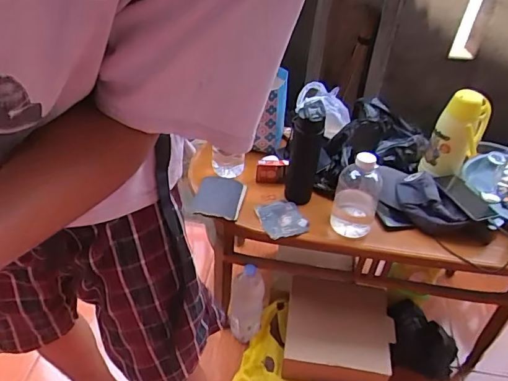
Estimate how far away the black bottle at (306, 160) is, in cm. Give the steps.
Edge pixels: (309, 119), (297, 205)
Physical size ≈ 20.7 cm
Size in pixels = √((309 − 297)² + (205 − 119)²) = 87 px
Focal length ≈ 450 px
Distance = focal length × physical size ÷ size in pixels = 450 × 20.7 ÷ 87 = 107.1 cm
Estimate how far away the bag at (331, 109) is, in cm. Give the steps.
Edge pixels: (304, 85), (348, 123)
Physical size ≈ 16.0 cm
Size in pixels = √((348 − 304)² + (123 − 85)²) = 58 px
Distance = focal length × physical size ÷ size in pixels = 450 × 16.0 ÷ 58 = 124.1 cm
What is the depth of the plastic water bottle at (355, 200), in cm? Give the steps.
Edge pixels: (367, 152), (347, 238)
Physical size ≈ 19.7 cm
Size in pixels = √((367 − 347)² + (238 − 152)²) = 88 px
Distance = focal length × physical size ÷ size in pixels = 450 × 19.7 ÷ 88 = 100.7 cm
